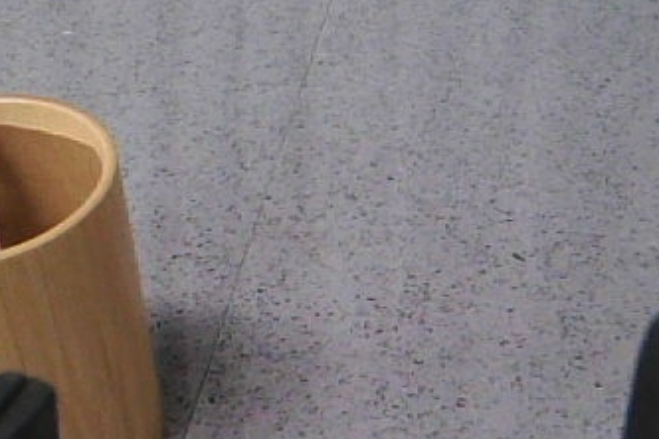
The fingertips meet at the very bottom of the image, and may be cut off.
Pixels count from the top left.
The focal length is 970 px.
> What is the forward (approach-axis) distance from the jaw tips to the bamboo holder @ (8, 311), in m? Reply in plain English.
Around 0.143 m to go.
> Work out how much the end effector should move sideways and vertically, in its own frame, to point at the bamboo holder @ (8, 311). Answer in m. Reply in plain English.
You'd move 0.090 m to the left and 0.062 m down.
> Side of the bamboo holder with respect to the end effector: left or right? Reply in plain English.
That's left.
